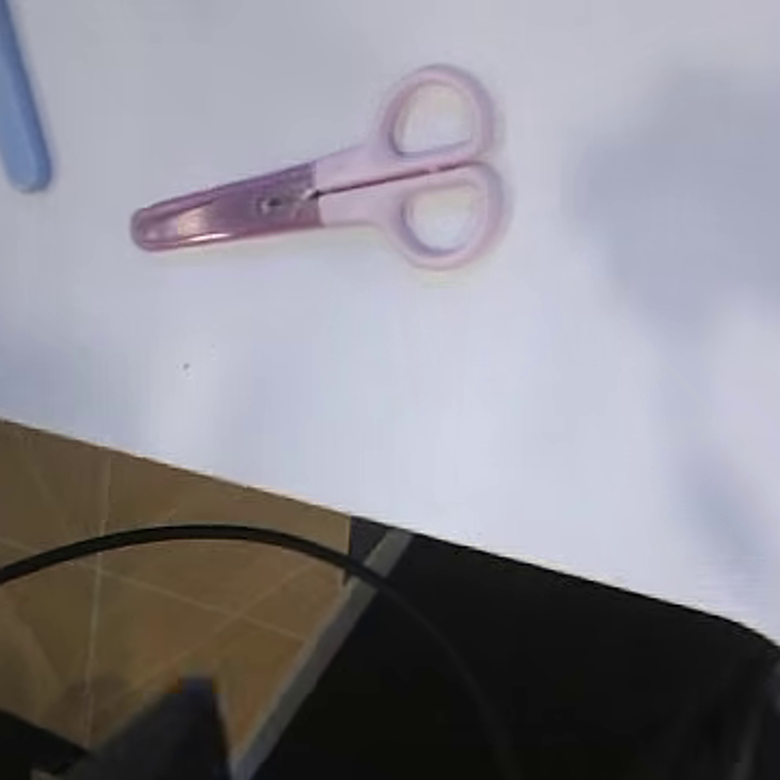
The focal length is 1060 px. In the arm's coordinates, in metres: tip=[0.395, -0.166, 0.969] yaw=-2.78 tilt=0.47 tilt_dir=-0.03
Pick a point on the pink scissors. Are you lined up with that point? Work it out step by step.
Pink scissors: at (326, 191)
Going straight down, the gripper lands at: (756, 421)
Gap right in the image ≈ -0.128 m
Gap up in the image ≈ 0.057 m
Image right, in the arm's axes = (cos(yaw), sin(yaw)) = (cos(-2.78), sin(-2.78)) = (-0.935, -0.354)
Image up, in the arm's axes = (-sin(yaw), cos(yaw)) = (0.354, -0.935)
Move = gap right · image right + gap up · image up = -0.128 · (-0.935, -0.354) + 0.057 · (0.354, -0.935) = (0.140, -0.008) m
Goal = tip + move = (0.395, -0.166) + (0.140, -0.008) = (0.535, -0.174) m
Length of the move = √(0.140² + (-0.008)²) = 0.140 m
Lined up (within 0.02 m)? 0.140 ≥ 0.02, so no
